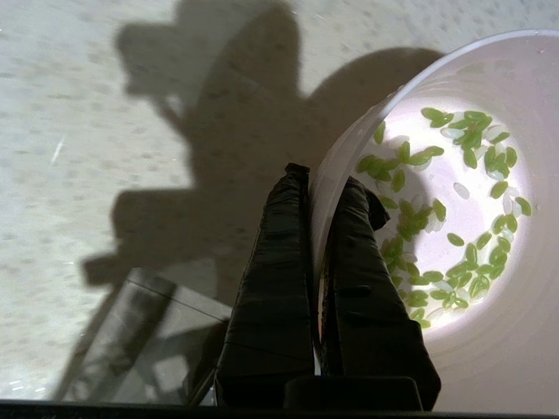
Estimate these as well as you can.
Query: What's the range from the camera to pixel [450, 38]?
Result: 196 mm
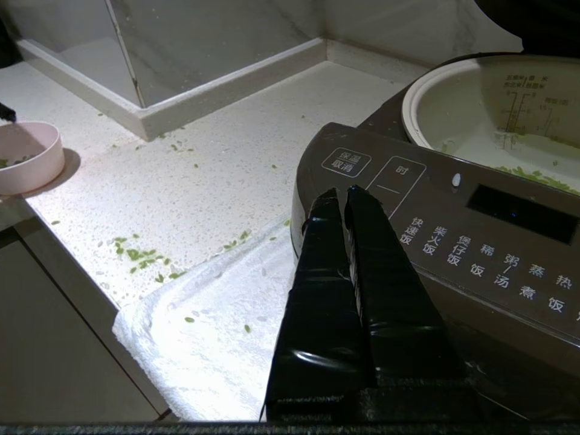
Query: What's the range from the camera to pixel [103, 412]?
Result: 846 mm
